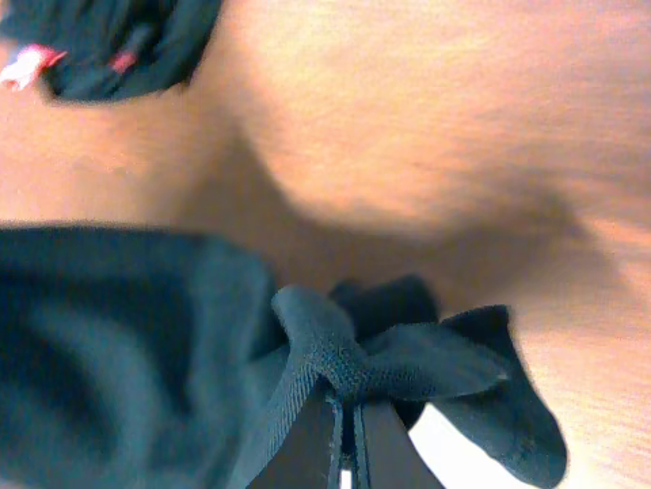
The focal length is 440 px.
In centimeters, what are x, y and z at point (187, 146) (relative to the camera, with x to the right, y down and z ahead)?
(-14.9, -10.7, 48.7)

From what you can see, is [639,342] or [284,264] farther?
[284,264]

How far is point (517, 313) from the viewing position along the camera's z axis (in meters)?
0.309

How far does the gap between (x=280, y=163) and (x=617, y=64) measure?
0.293 meters

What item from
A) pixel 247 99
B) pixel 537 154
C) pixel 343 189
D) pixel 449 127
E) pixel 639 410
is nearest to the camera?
pixel 639 410

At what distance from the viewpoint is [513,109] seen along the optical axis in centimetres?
34.3

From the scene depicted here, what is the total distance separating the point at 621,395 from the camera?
272 mm

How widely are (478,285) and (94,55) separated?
441mm

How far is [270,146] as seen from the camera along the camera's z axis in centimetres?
43.9

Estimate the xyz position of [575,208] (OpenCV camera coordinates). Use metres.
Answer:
(0.182, -0.026, 0.308)

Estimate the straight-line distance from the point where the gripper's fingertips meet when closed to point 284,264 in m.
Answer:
0.310

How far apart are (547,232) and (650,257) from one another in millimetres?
66

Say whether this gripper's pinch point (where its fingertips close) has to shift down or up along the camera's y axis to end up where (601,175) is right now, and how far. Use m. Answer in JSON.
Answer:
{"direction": "up", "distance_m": 0.084}

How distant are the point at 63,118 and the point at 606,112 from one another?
24.60 inches

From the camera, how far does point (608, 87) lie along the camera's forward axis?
31.6 cm

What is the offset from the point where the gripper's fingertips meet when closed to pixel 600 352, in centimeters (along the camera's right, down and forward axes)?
(17.8, 3.8, 18.7)

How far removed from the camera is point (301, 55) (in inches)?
17.66

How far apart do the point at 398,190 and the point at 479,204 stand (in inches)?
2.70

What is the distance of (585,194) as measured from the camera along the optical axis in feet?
1.007

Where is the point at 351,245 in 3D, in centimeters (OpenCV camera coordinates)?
(2.3, 0.0, 37.7)

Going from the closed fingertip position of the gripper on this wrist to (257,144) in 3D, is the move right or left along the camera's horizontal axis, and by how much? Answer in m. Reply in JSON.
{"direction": "left", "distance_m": 0.073}

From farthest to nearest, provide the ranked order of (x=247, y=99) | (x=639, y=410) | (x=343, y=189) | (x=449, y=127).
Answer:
(x=247, y=99) > (x=343, y=189) > (x=449, y=127) > (x=639, y=410)

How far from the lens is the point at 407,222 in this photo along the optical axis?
360 mm

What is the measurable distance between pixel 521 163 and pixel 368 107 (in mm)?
146

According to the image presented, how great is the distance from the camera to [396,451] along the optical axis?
6.3 cm

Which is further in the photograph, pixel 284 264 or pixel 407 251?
pixel 284 264

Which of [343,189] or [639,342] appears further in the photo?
[343,189]
